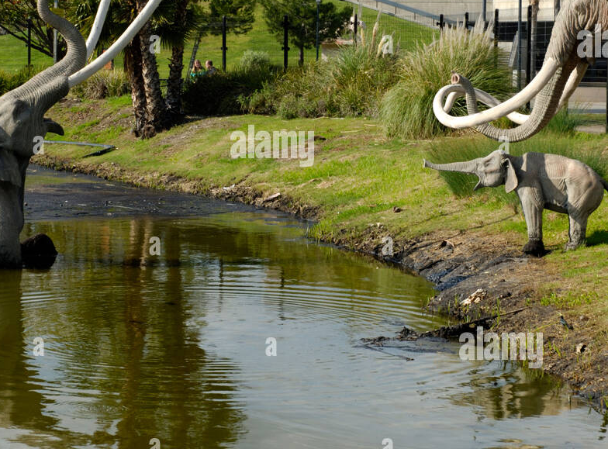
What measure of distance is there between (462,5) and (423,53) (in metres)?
37.9

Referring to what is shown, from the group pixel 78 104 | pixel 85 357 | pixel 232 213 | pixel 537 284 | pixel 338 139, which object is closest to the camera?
pixel 85 357

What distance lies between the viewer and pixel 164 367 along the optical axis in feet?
25.6

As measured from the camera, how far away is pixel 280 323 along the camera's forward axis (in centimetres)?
916

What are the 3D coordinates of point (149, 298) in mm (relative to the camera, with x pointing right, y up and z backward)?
(-1358, -646, -9997)

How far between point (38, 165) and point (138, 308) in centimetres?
1323

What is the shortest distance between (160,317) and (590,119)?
39.5ft

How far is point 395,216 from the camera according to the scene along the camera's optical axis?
13.6 metres

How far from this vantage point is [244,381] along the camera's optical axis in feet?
24.6

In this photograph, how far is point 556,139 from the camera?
1338 cm

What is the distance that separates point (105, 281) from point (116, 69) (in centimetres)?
1839

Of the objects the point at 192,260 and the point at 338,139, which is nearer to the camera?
the point at 192,260

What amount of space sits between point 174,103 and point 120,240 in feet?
35.2

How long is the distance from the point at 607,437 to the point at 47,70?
657 cm

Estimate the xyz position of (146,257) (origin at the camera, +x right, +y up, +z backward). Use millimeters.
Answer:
(-1670, -353, -12034)

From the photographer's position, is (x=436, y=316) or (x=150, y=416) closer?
(x=150, y=416)

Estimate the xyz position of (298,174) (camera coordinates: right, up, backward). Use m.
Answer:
(-0.09, 0.75, -17.29)

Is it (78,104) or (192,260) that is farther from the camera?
(78,104)

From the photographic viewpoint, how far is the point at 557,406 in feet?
23.5

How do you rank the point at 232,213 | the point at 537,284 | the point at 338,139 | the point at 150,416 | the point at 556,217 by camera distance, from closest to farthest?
the point at 150,416 → the point at 537,284 → the point at 556,217 → the point at 232,213 → the point at 338,139

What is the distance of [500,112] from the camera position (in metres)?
9.42

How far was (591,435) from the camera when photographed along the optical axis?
6.63 m

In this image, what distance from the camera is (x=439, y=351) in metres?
8.38
